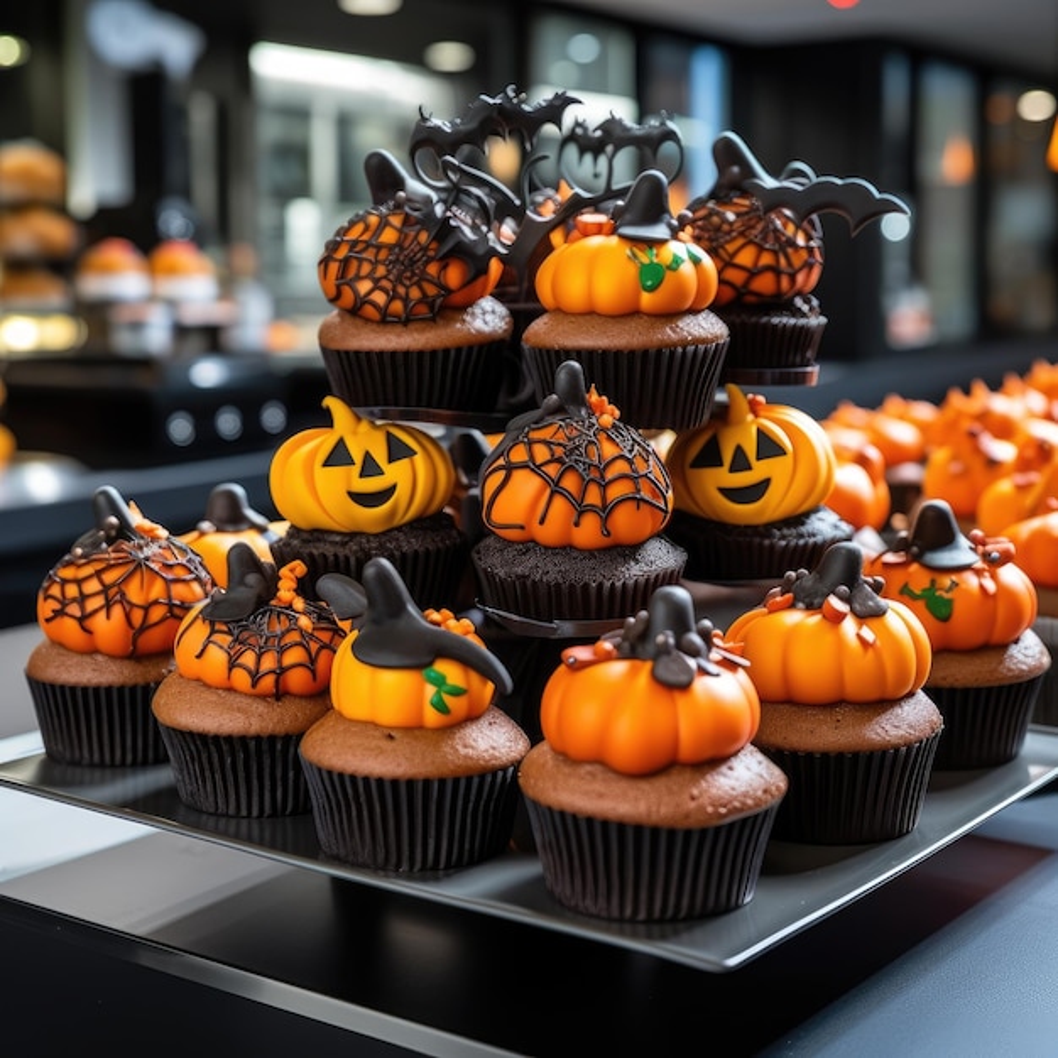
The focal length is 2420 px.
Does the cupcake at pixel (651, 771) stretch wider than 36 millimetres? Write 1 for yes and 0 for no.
1

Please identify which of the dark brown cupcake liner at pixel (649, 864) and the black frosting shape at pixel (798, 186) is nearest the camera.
The dark brown cupcake liner.

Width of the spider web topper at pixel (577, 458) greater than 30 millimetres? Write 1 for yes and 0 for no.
1

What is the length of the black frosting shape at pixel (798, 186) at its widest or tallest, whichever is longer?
68 millimetres.

